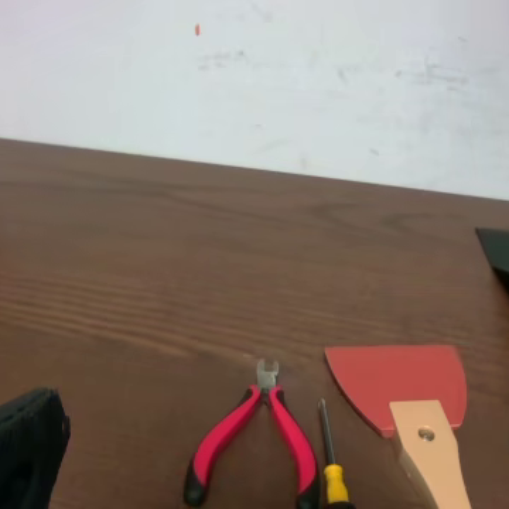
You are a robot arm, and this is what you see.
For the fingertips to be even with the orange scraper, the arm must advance 16.5 centimetres.
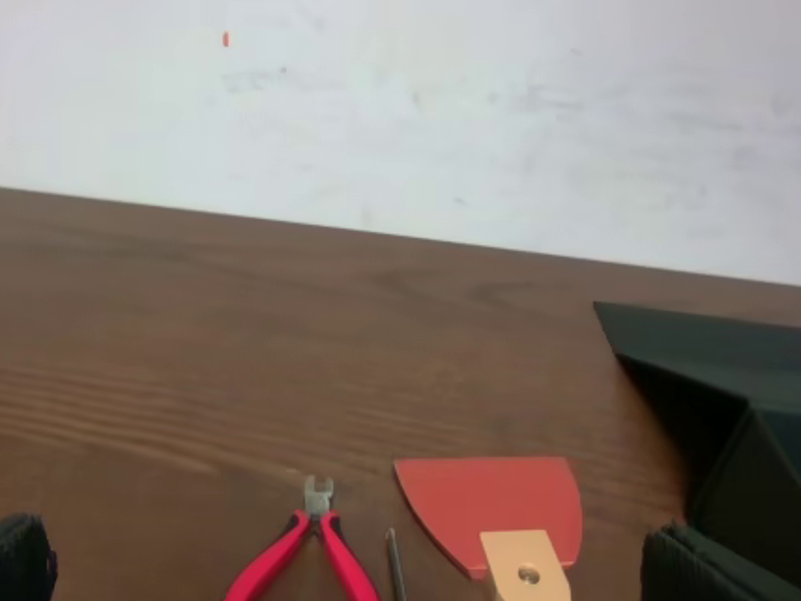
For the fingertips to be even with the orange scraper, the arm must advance 16.5 centimetres.
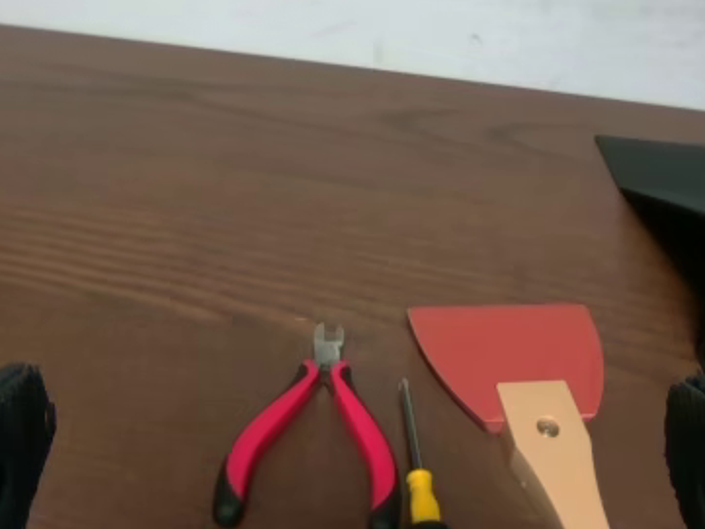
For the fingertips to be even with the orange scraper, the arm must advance 16.8 centimetres.
